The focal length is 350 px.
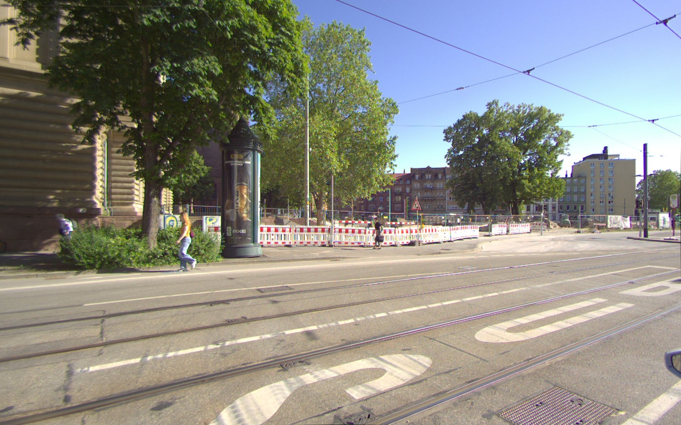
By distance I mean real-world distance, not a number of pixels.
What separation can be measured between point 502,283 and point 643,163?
96.4 ft

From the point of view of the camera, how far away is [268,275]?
8.99m

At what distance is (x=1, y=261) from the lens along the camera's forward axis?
10688 millimetres

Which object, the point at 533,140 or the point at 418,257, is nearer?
the point at 418,257

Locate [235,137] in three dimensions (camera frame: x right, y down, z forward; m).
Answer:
(-4.02, -2.80, 13.10)

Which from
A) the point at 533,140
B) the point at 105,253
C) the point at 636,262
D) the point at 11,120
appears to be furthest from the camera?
the point at 533,140

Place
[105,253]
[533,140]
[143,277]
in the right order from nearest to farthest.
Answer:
[143,277], [105,253], [533,140]

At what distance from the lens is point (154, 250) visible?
1096cm

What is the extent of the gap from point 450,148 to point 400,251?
52.8m

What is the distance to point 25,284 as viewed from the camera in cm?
776

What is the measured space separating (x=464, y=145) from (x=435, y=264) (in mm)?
53026

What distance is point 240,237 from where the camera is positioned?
43.3ft

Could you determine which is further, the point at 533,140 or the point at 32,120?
the point at 533,140

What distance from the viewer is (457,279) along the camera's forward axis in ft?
27.3

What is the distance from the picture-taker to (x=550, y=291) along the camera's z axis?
23.0 feet

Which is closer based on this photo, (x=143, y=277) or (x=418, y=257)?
(x=143, y=277)

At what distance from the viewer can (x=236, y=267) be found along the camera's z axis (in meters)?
10.5

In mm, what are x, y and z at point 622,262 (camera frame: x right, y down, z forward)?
(9097, 1479, 11373)

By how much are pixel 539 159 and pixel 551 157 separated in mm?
3536

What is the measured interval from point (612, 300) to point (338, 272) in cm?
585

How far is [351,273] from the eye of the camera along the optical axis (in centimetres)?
929

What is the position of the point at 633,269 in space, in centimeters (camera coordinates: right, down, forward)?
(827, 149, 996)

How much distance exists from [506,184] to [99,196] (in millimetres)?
55863
